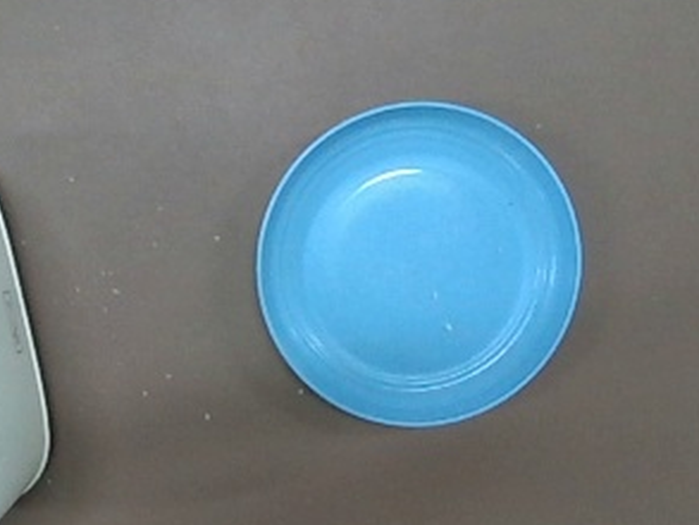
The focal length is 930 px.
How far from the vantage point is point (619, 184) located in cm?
60.1

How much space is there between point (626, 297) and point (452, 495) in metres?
0.170

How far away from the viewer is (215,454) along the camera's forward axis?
593mm

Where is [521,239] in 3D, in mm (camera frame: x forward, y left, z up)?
(588, -106, 13)

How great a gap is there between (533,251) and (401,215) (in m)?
0.085

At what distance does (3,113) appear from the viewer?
1.849 feet

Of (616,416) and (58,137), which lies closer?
(58,137)

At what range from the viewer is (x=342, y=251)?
22.91 inches

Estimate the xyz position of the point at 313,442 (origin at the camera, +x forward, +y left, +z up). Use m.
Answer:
(0.598, 0.024, -0.117)

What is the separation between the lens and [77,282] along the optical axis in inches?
22.69

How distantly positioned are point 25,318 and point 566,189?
1.143 feet

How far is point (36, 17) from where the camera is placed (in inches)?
22.06

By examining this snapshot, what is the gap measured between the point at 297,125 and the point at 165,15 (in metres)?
0.104

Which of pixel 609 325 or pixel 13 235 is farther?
pixel 609 325

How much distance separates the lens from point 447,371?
0.593m

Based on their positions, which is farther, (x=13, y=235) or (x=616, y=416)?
(x=616, y=416)

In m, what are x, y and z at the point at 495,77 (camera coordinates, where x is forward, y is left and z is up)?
(0.588, -0.089, 0.114)

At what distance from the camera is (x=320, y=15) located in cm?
57.5

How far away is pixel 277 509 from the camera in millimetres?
600

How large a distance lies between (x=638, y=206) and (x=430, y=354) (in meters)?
0.161

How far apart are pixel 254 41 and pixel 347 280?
0.517ft
